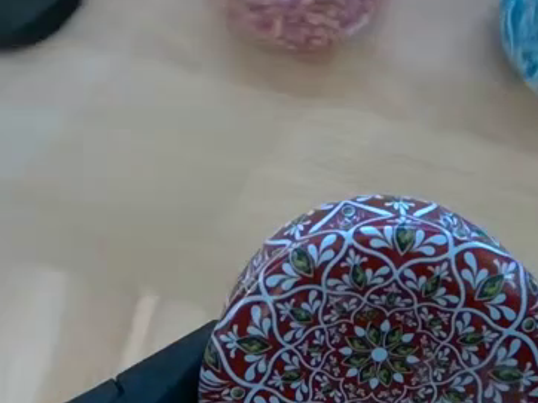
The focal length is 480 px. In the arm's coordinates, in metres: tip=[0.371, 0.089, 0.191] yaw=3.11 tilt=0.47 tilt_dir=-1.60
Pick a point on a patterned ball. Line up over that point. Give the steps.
Patterned ball: at (388, 381)
Going straight down, the gripper lands at: (369, 342)
Error right in the picture ≈ -0.001 m
Error up in the picture ≈ -0.004 m
Picture right, in the arm's axes = (cos(yaw), sin(yaw)) = (cos(3.11), sin(3.11)) = (-1.000, 0.032)
Picture up, in the arm's axes = (-sin(yaw), cos(yaw)) = (-0.032, -1.000)
Move = error right * picture right + error up * picture up = -0.001 * (-1.000, 0.032) + (-0.004) * (-0.032, -1.000) = (0.001, 0.004) m
Target = tip + move = (0.371, 0.089) + (0.001, 0.004) = (0.372, 0.093) m
Length of the move = sqrt(0.001^2 + 0.004^2) = 0.004 m
Lined up already (within 0.02 m)? 0.004 < 0.02, so yes
